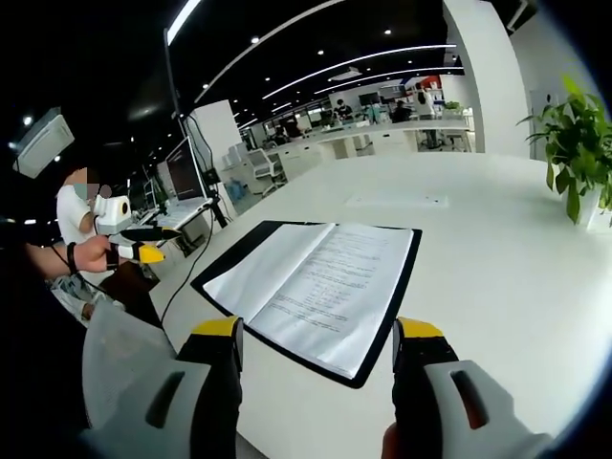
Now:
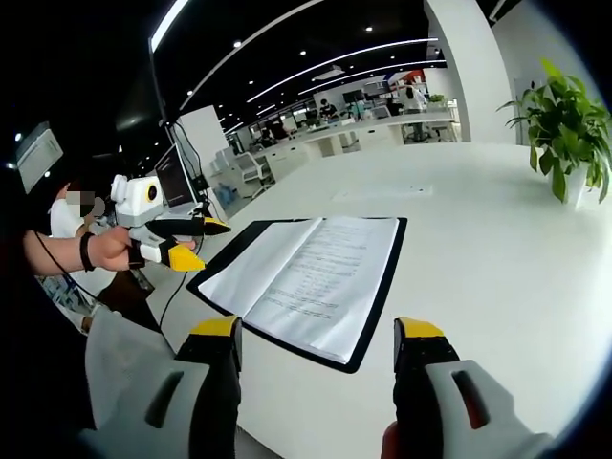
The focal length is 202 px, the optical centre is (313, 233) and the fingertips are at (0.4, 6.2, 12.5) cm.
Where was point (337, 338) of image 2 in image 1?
[344, 352]
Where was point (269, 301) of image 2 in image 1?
[276, 308]
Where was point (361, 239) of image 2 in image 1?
[375, 249]
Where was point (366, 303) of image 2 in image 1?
[377, 318]
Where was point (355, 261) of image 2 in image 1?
[367, 272]
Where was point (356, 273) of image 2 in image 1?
[368, 286]
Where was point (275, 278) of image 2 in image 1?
[284, 284]
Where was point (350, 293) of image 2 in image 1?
[361, 306]
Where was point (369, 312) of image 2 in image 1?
[379, 327]
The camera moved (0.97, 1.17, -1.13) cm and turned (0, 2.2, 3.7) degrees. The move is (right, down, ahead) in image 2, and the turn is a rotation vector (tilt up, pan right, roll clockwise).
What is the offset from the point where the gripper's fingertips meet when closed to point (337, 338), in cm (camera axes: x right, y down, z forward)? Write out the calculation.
In image 1: (344, 352)
Lens distortion: too large to triangulate
Estimated depth ≈ 21.9 cm
Right of the camera ≈ 2.8 cm
Down from the camera ≈ 12.5 cm
From the fingertips = (right, down, depth) - fingertips = (2.8, 12.5, 21.9) - (0.4, 6.2, 12.5) = (2.4, 6.3, 9.4) cm
Between the fingers? no
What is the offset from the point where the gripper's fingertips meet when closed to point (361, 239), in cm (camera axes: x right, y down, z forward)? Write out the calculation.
In image 1: (375, 249)
Lens distortion: small
With the camera's turn undone = (375, 249) rotated by (0, -2.2, -3.7) degrees = (368, 245)
Shift in x = 368 - 361 = 7 px, too small to triangulate
Estimated depth ≈ 37.4 cm
Right of the camera ≈ 9.1 cm
Down from the camera ≈ 1.0 cm
From the fingertips = (right, down, depth) - fingertips = (9.1, 1.0, 37.4) - (0.4, 6.2, 12.5) = (8.7, -5.2, 24.9) cm
Between the fingers? no
